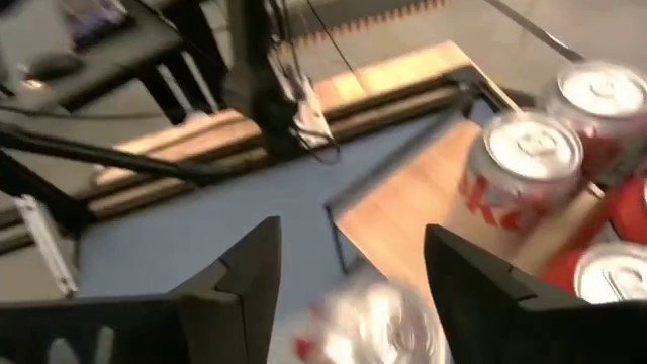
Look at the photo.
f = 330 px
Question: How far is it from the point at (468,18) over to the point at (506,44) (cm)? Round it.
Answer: About 34 centimeters, straight-line.

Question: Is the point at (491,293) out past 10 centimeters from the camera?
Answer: Nope.

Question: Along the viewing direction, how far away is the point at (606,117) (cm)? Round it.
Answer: 19 centimeters or so.

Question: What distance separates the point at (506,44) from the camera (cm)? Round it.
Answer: Estimated at 183 centimeters.

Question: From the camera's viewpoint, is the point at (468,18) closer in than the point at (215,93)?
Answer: Nope.

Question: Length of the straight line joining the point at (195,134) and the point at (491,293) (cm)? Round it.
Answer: Around 61 centimeters.

